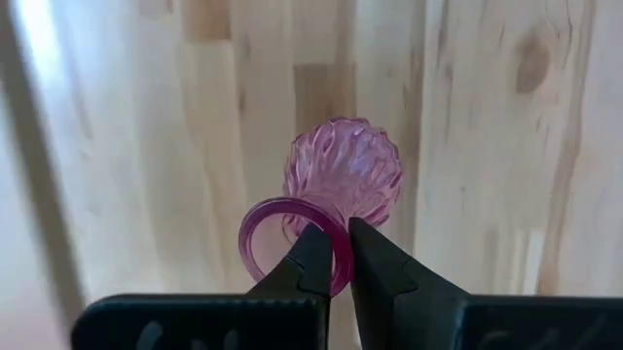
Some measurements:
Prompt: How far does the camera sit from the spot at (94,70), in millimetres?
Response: 249

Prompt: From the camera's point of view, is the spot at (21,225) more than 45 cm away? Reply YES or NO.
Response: NO

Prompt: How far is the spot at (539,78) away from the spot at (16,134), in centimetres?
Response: 41.6

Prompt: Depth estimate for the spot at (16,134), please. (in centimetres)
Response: 27.8

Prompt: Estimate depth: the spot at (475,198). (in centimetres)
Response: 22.1

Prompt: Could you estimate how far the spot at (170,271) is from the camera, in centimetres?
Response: 28.5

